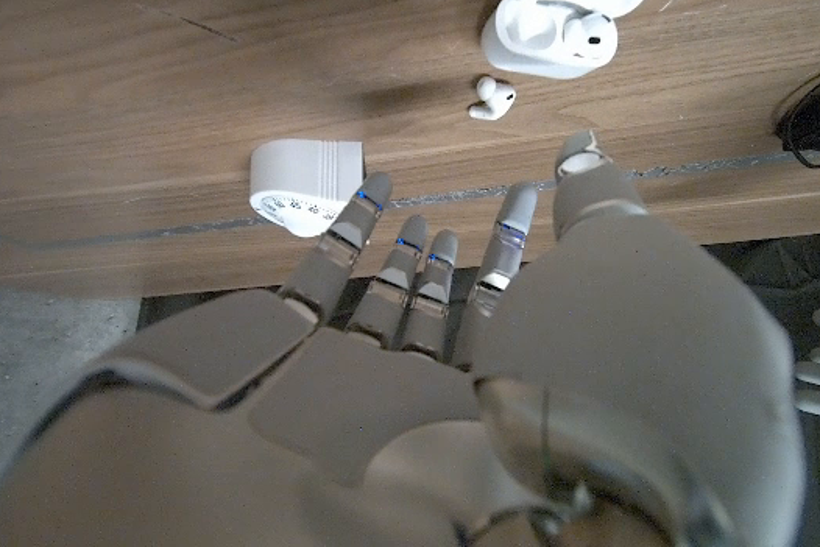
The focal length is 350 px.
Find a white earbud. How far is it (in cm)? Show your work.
Position in the image: (494, 92)
Opposite edges: (487, 118), (498, 83)
Span in pixels = sqrt((498 - 487)^2 + (118 - 83)^2) = 37 px
Actual span ≈ 2.2 cm
Distance from the camera = focal length * actual span / span in pixels = 350 * 2.2 / 37 = 20.8 cm
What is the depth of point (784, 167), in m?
0.33
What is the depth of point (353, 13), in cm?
15.9
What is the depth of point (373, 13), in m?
0.16
